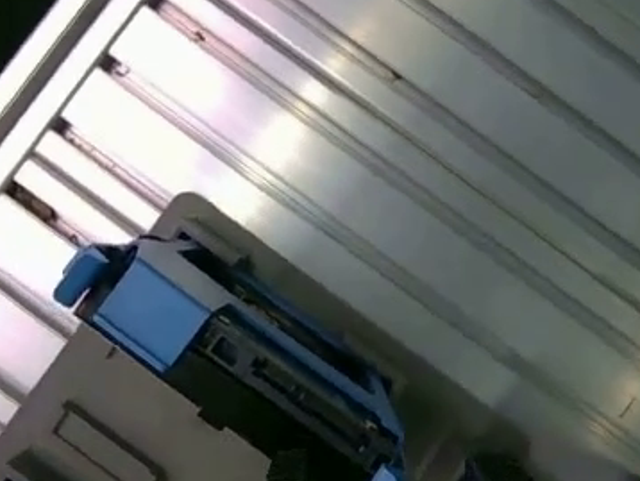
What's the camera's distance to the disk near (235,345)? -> 20.8 cm
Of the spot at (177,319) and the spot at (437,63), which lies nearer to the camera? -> the spot at (177,319)
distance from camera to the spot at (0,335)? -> 36.4 cm
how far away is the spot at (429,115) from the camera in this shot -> 36.4 cm
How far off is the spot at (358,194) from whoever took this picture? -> 36.2 cm
